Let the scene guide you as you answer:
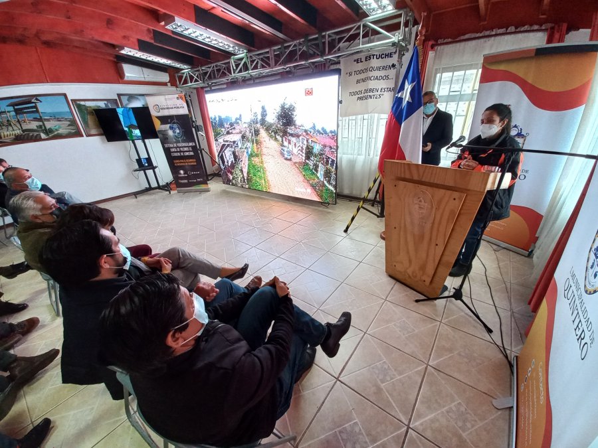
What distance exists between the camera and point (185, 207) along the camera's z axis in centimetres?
472

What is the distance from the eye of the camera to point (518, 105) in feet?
7.69

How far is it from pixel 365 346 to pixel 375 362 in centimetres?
12

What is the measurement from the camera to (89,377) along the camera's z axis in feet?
3.66

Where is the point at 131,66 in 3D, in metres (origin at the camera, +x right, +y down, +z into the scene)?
(-3.82, -3.60, 5.09)

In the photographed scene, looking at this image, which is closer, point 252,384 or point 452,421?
point 252,384

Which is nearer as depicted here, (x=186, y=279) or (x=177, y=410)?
(x=177, y=410)

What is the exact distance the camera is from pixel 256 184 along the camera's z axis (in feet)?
16.2

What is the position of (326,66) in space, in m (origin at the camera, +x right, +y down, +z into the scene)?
(0.48, -2.75, 3.89)

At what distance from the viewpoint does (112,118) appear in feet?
16.3

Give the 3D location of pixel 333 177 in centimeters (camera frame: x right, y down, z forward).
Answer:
(60, -80, 384)

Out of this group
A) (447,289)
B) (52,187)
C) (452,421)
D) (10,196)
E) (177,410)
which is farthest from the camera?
(52,187)

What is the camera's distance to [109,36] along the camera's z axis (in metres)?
3.52

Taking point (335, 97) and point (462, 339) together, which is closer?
point (462, 339)

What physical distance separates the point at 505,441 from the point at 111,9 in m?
5.66

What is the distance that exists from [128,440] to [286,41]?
16.8 feet

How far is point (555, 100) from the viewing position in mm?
2141

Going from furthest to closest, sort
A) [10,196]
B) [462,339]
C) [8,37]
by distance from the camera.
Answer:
[8,37] > [10,196] > [462,339]

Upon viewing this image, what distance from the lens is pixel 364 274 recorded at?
241 centimetres

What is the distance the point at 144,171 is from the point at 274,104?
404 centimetres

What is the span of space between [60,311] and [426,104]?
15.3 feet

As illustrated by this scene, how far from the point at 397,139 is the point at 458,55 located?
4.90ft

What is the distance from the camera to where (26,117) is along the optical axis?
13.9 feet
